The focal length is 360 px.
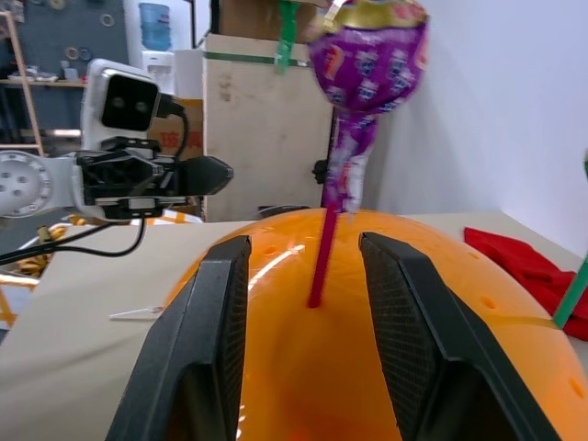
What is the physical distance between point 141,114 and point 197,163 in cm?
6.4

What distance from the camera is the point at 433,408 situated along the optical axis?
0.063 metres

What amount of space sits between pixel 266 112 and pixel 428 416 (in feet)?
3.204

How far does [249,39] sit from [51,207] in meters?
0.760

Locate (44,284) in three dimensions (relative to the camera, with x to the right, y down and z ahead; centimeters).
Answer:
(-33.7, 8.9, 49.4)

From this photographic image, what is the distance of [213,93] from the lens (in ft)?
3.075

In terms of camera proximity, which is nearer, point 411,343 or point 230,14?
point 411,343

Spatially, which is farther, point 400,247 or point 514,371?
point 400,247

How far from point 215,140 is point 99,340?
2.242ft

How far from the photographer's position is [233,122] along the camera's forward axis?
38.43 inches

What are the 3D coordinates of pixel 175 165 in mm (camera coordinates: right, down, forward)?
(-84, -40, 267)

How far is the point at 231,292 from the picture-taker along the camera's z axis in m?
0.071

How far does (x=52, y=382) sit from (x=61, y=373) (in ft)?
0.035

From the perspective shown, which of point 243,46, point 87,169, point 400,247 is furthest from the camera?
point 243,46

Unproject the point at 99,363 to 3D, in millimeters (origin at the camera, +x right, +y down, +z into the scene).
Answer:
(-198, 150, 376)

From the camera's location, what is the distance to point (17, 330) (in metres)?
0.416

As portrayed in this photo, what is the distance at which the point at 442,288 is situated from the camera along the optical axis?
0.231 ft

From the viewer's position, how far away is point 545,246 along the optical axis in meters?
0.649

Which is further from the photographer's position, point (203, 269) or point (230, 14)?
point (230, 14)

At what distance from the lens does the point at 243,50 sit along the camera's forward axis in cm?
90.0

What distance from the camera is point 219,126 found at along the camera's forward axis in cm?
97.5

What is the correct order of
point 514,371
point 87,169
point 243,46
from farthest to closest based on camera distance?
1. point 243,46
2. point 87,169
3. point 514,371

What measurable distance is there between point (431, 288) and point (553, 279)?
55.7 centimetres
